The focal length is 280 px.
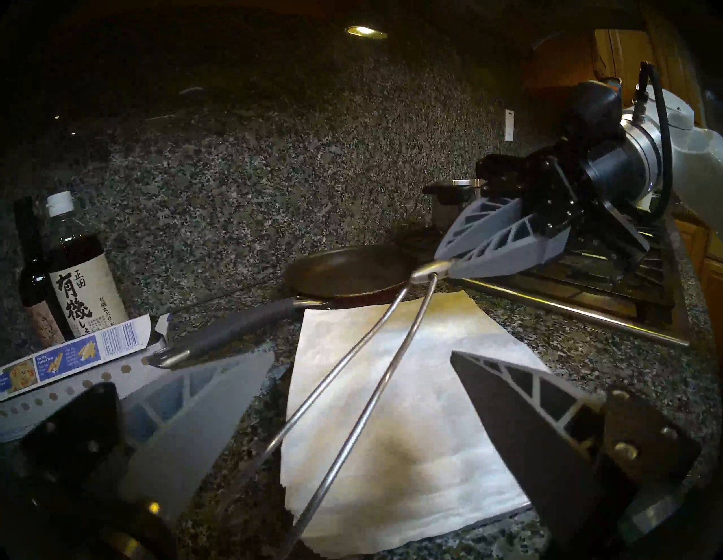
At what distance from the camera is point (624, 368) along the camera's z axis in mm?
214

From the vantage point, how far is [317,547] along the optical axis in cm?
11.1

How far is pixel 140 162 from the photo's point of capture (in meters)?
0.323

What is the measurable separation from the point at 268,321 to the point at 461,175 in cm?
75.6

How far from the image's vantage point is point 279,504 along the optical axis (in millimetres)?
149

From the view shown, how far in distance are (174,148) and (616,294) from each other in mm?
647

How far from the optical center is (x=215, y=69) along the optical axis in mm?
346

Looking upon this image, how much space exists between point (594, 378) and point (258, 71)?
0.585 meters

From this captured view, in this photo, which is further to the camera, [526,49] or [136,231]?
[526,49]

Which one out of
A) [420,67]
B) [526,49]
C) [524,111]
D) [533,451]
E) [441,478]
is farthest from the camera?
[524,111]

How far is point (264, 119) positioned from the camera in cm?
41.6

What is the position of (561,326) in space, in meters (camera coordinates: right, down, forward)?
(0.229, 0.051, 0.290)

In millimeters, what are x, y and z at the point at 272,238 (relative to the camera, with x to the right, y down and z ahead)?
(-155, -76, 479)

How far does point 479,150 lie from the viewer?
834mm

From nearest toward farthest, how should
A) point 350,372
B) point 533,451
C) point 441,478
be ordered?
point 533,451
point 441,478
point 350,372

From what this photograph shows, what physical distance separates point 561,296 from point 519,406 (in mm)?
351

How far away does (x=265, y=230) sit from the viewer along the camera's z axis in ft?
1.531

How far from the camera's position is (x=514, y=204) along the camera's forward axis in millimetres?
188

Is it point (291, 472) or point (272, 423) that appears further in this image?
point (272, 423)

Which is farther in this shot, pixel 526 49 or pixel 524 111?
pixel 524 111

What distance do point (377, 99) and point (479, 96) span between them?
43.9 centimetres

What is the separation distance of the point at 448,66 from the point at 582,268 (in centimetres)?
61.4

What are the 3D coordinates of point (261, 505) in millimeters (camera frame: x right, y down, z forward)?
(-61, 138, 148)
